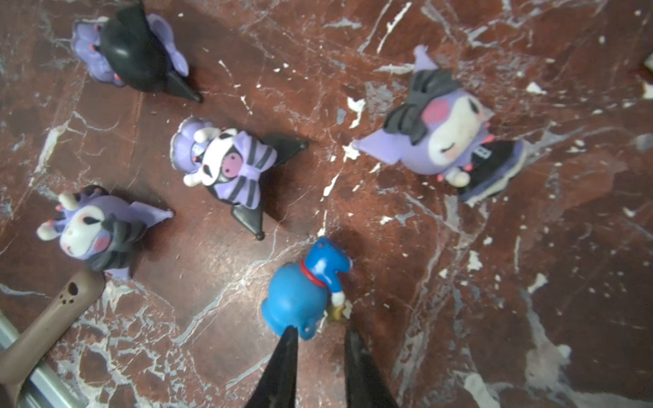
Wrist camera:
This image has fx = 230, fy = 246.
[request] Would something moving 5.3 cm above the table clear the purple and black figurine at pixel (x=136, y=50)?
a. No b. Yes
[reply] b
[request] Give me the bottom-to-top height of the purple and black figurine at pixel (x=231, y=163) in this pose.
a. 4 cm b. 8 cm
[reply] a
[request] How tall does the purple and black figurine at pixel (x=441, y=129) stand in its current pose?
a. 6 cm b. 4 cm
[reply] b
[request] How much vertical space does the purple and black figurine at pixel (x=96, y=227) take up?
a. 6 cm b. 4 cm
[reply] b
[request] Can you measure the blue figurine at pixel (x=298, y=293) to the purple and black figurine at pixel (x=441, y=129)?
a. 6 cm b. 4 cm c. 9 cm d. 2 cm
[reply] c
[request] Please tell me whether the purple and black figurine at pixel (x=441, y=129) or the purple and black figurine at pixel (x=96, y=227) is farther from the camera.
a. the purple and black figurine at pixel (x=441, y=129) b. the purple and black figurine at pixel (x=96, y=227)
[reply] b
